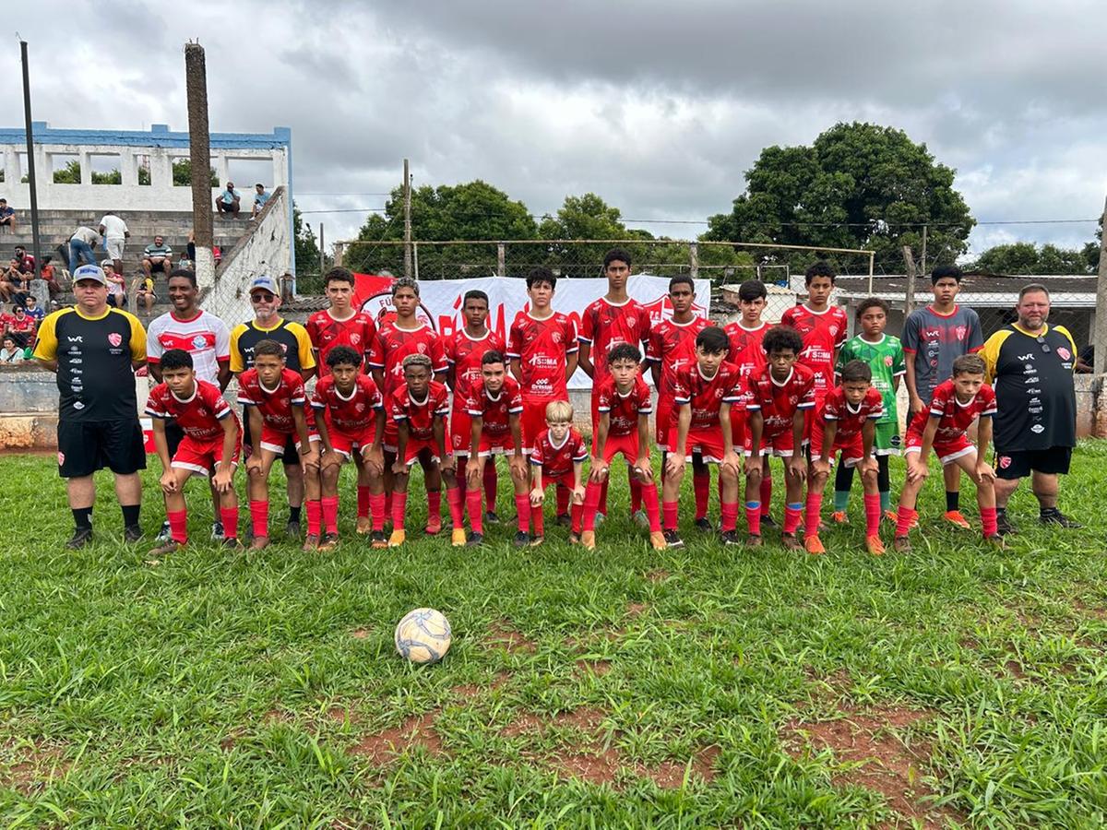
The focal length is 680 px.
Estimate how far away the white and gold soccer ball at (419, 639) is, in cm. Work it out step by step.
Opposite edges: (394, 635), (452, 635)
Physical size ≈ 28.7 cm
Size in the image = 452 − 394 = 58 px
Depth = focal length × physical size ÷ size in the image = 680 × 28.7 ÷ 58 = 336.5 cm
